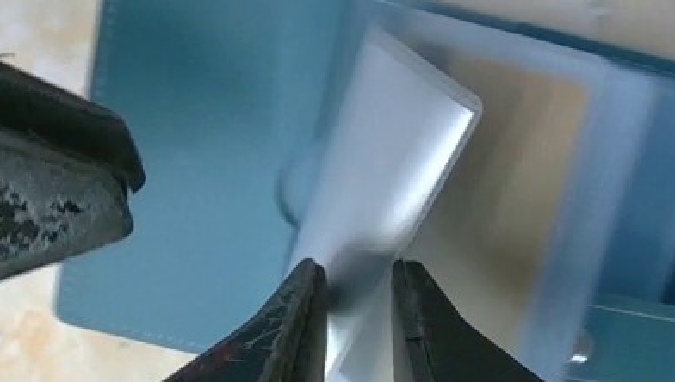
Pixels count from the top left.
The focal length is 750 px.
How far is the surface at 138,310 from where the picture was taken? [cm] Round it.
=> About 20 centimetres
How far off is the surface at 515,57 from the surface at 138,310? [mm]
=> About 116 millimetres
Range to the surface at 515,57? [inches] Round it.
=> About 6 inches
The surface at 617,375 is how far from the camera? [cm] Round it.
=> About 15 centimetres
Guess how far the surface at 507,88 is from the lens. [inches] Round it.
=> About 6 inches
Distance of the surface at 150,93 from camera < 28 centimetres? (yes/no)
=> Yes
